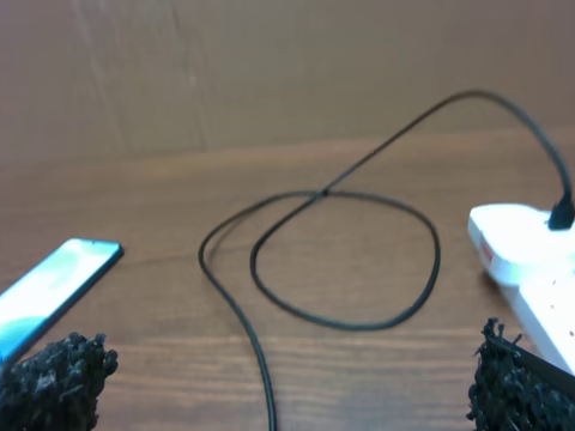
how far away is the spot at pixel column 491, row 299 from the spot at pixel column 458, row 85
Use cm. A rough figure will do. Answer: Around 37 cm.
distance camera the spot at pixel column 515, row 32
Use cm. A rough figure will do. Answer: I'd estimate 51 cm.
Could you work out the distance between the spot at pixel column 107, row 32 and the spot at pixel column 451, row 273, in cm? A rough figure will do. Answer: It comes to 54 cm.
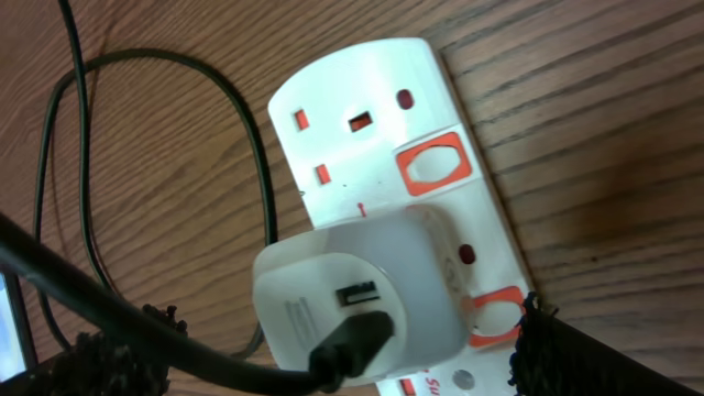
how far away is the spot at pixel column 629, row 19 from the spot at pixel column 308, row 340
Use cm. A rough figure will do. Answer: Around 14 cm.
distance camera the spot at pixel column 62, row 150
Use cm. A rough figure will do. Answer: I'd estimate 26 cm.
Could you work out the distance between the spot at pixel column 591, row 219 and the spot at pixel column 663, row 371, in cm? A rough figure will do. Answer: It comes to 6 cm.
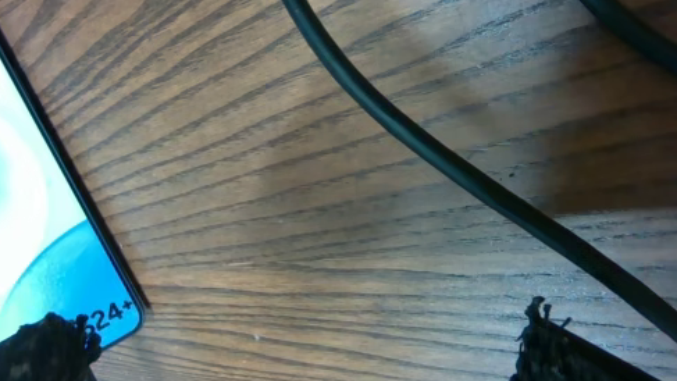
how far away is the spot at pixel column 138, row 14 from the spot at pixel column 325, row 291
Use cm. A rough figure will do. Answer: Around 11 cm.
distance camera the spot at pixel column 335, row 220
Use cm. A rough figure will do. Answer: I'd estimate 15 cm.
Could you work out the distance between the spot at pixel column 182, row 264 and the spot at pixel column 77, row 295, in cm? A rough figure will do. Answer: It comes to 6 cm.
